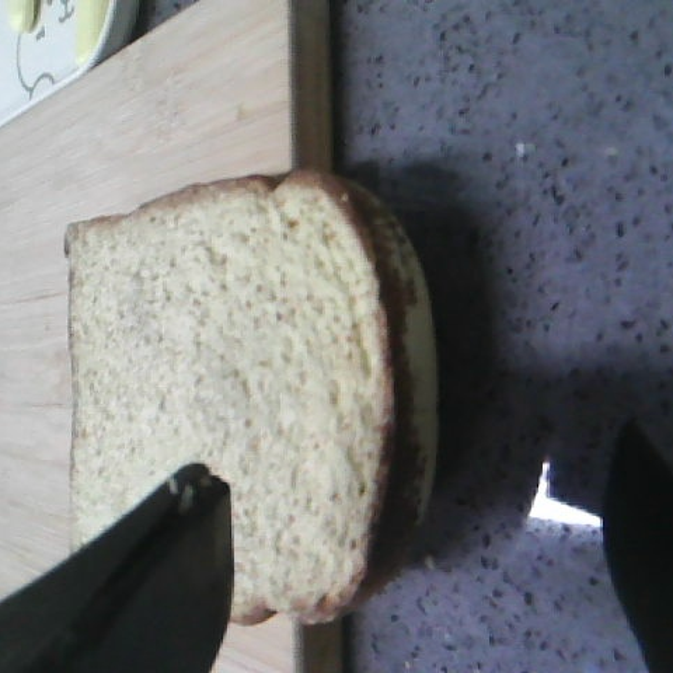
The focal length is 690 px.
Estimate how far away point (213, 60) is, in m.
0.21
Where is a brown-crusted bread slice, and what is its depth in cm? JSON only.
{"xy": [251, 335], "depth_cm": 17.0}
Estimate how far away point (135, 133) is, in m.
0.25
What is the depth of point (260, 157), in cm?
19.9
